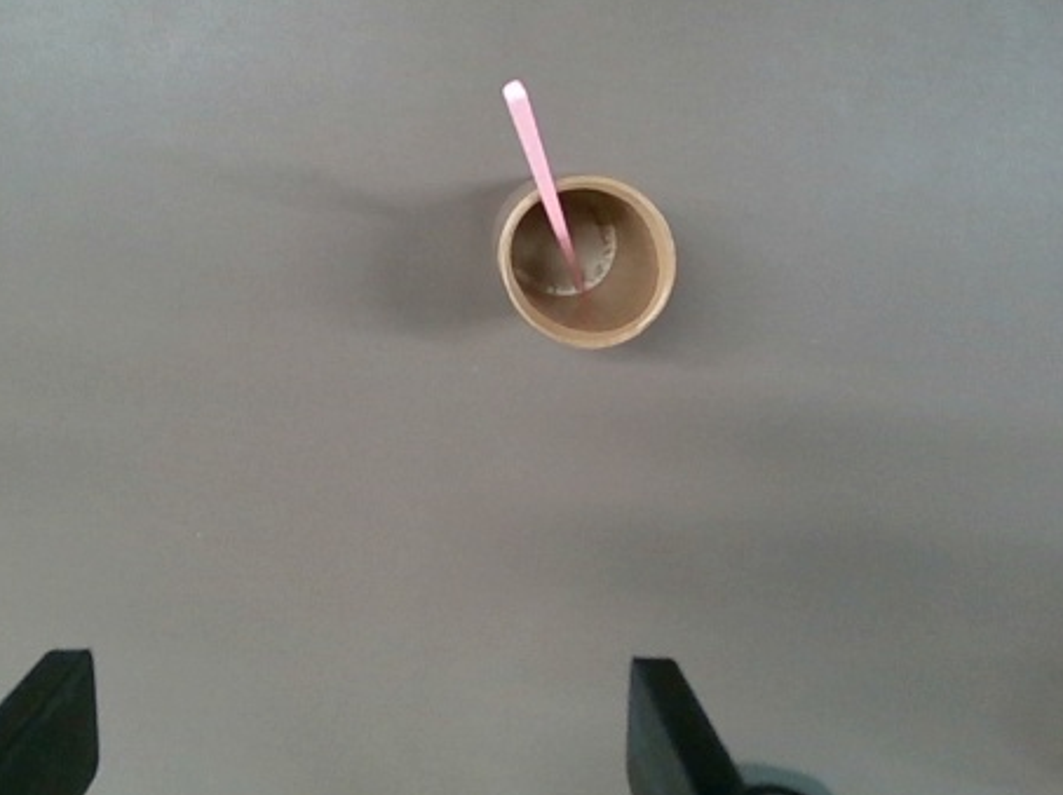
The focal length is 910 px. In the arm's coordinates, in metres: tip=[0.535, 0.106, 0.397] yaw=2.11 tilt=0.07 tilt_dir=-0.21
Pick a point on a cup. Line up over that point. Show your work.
Cup: pixel (620, 284)
Spot straight below the gripper: (437, 333)
Error right in the picture ≈ 0.102 m
Error up in the picture ≈ 0.034 m
Picture right, in the arm's axes = (cos(yaw), sin(yaw)) = (cos(2.11), sin(2.11)) = (-0.513, 0.858)
Picture up, in the arm's axes = (-sin(yaw), cos(yaw)) = (-0.858, -0.513)
Move = error right * picture right + error up * picture up = 0.102 * (-0.513, 0.858) + 0.034 * (-0.858, -0.513) = (-0.081, 0.070) m
Target = tip + move = (0.535, 0.106) + (-0.081, 0.070) = (0.454, 0.176) m
Length of the move = sqrt((-0.081)^2 + 0.070^2) = 0.107 m
Lined up already (within 0.02 m)? 0.107 >= 0.02, so no
